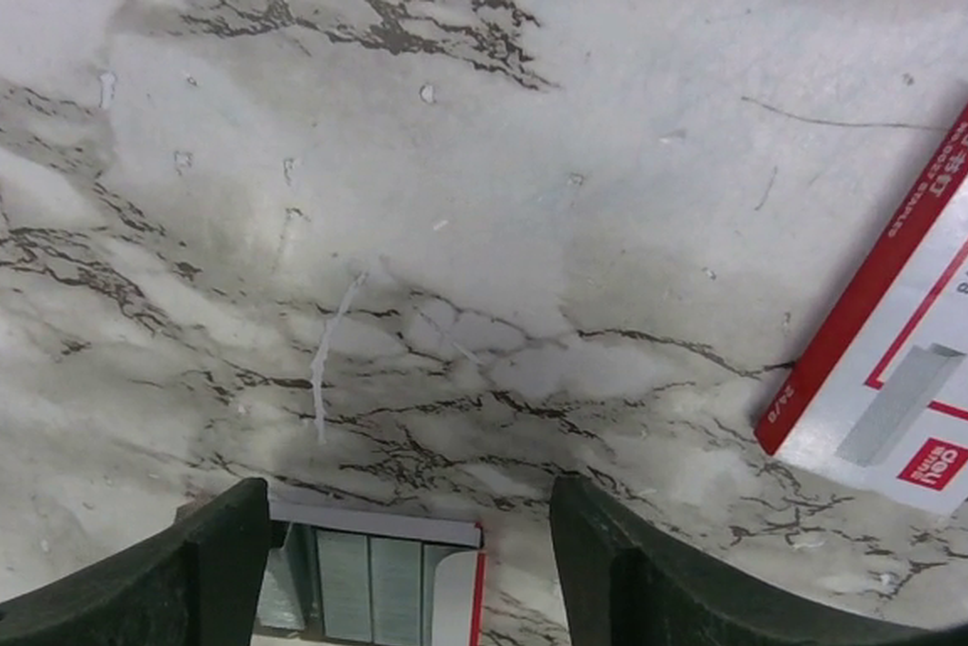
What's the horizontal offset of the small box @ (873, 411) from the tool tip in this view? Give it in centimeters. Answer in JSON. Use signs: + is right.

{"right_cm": 8.6}

